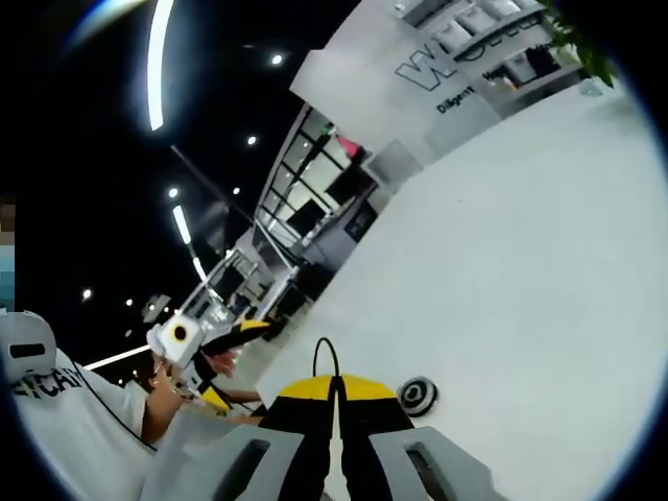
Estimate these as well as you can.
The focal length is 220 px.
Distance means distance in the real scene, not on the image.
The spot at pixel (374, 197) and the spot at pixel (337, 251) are 70 centimeters apart.
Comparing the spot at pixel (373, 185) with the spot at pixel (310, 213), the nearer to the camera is the spot at pixel (373, 185).
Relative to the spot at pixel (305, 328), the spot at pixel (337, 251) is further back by 179 centimeters.
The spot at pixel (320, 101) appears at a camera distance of 208 centimeters.
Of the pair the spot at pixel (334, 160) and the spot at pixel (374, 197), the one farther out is the spot at pixel (334, 160).
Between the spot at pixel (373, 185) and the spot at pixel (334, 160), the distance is 146 centimeters.
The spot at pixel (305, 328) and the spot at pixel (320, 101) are 258 centimeters apart.
